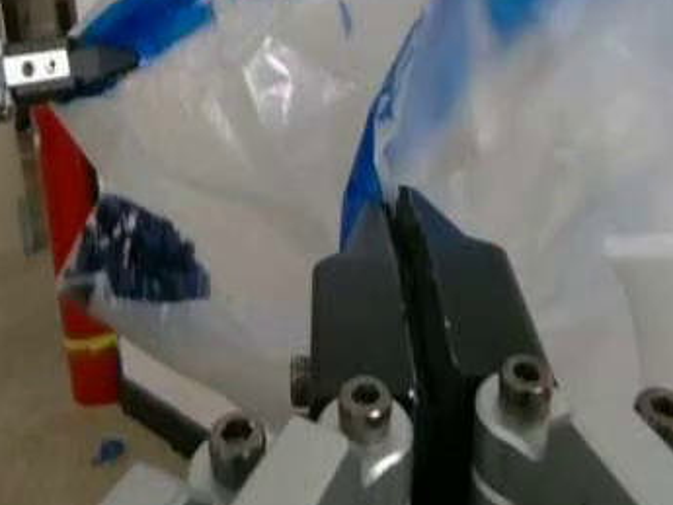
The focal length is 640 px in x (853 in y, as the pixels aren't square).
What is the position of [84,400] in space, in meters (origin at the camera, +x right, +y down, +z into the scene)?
(-0.430, 0.190, 1.075)

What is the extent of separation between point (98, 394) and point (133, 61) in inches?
33.98

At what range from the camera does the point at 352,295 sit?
0.108 m

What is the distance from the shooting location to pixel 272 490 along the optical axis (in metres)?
0.071

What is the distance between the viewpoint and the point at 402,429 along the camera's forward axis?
84 millimetres

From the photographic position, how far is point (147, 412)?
99.8 centimetres

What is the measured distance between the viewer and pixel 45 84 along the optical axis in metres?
0.287

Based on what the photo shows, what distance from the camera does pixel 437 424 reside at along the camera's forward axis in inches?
3.65

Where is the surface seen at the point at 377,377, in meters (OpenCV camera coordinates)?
(0.006, 0.013, 0.091)

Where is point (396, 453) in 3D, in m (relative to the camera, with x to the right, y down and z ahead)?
(0.008, 0.019, 0.082)

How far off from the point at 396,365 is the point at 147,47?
0.805 feet

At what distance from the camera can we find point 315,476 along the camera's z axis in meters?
0.072

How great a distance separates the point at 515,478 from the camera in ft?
0.277

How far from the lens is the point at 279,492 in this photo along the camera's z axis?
0.231 ft
